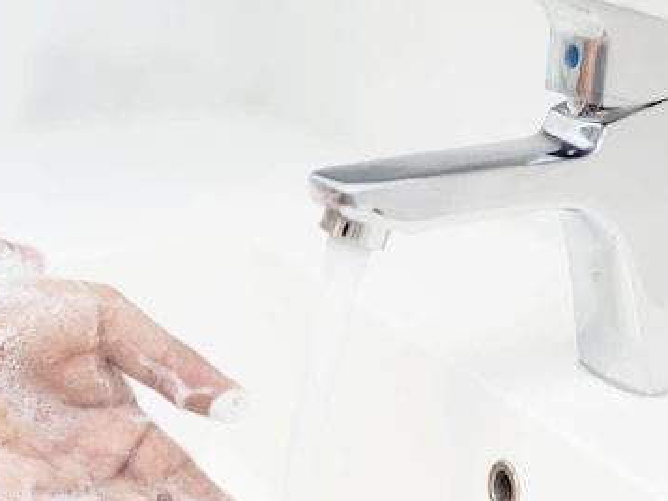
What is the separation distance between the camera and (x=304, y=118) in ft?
3.74

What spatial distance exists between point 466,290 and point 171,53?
0.49 meters

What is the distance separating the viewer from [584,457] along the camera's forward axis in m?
0.58

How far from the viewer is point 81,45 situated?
109cm

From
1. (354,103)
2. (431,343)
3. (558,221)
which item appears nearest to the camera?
(431,343)

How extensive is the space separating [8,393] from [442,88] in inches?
17.4

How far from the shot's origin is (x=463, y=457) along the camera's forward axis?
657mm

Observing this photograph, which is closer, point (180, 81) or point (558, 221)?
point (558, 221)

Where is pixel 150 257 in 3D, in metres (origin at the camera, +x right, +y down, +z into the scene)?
(-0.13, 0.00, 0.85)

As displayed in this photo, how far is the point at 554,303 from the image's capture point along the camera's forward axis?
76 cm

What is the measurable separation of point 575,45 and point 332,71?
531 millimetres

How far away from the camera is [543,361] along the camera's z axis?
67 centimetres

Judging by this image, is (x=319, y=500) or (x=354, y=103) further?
(x=354, y=103)

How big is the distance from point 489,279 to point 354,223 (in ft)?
0.91

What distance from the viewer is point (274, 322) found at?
85 centimetres

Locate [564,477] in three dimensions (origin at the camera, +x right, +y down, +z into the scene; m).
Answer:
(0.12, 0.11, 0.59)

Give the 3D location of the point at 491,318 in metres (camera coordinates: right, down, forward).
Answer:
(0.10, 0.04, 0.73)

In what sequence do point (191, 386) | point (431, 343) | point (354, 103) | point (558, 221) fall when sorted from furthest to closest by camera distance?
point (354, 103)
point (558, 221)
point (431, 343)
point (191, 386)

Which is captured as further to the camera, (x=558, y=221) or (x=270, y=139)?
(x=270, y=139)

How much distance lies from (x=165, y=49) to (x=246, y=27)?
0.09 metres

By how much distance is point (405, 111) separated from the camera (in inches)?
38.7

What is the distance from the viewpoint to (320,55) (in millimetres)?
1091

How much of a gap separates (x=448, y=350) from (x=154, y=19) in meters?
0.57
